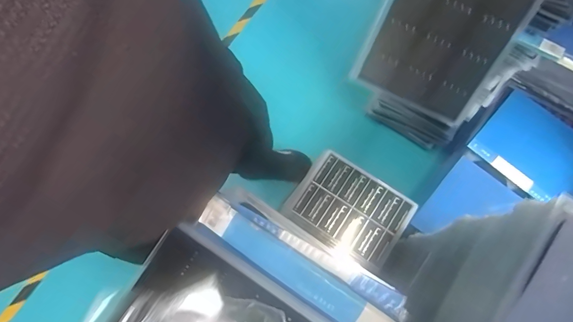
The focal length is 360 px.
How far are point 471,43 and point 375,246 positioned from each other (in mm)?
546

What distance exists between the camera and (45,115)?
0.215 metres

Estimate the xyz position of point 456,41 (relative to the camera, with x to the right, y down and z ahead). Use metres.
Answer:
(0.254, -0.179, 0.546)

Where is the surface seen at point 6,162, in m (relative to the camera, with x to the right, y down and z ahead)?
(-0.157, 0.001, 0.204)

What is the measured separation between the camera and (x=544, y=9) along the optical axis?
66.0cm

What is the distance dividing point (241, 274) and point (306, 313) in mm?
103

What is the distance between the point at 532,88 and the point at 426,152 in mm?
362

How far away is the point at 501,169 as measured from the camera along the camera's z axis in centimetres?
99.7

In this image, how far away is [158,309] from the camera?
33.7cm

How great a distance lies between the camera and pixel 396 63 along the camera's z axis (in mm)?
584

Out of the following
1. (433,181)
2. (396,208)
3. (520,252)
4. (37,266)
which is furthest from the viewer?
(433,181)

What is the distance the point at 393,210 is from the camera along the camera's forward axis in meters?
0.935

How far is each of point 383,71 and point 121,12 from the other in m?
0.478

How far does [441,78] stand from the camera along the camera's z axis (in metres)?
0.572

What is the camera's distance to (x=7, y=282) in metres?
0.279

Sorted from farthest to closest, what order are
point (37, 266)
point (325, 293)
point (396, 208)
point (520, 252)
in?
point (396, 208) → point (325, 293) → point (520, 252) → point (37, 266)

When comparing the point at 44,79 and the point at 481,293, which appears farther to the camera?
the point at 481,293

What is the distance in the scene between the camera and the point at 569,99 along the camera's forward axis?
107.5 cm

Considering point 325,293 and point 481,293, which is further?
point 325,293

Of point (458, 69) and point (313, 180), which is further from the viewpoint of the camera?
point (313, 180)

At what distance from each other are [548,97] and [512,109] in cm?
14.1

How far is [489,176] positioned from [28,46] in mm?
1077

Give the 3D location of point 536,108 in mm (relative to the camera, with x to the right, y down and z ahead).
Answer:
(725, -152, 1059)
